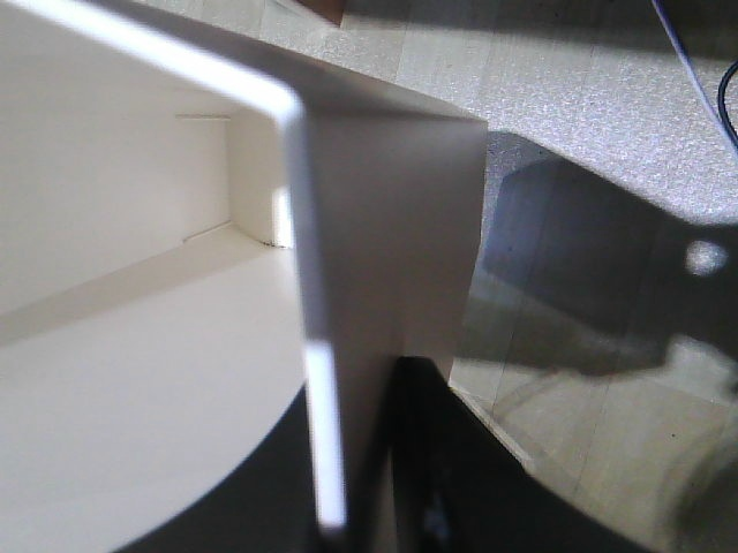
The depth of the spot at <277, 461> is 8.6 cm.
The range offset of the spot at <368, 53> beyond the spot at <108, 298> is 39.8 cm.
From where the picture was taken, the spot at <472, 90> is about 75.4 cm away.
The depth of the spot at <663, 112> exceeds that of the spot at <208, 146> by 9.3 cm.
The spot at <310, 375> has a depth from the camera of 8.7 cm.
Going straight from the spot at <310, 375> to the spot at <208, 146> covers 51.4 cm.
